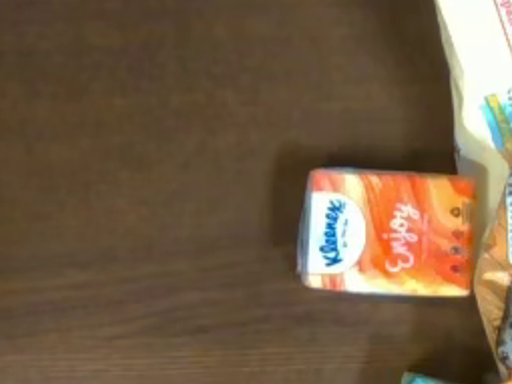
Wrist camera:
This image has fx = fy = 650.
### To slide the orange tissue pack to the horizontal centre of the photo, which way should it move, right or left?
left

### Say the orange tissue pack is blown leftward. Does it drift toward the middle or the edge of the image?
the middle

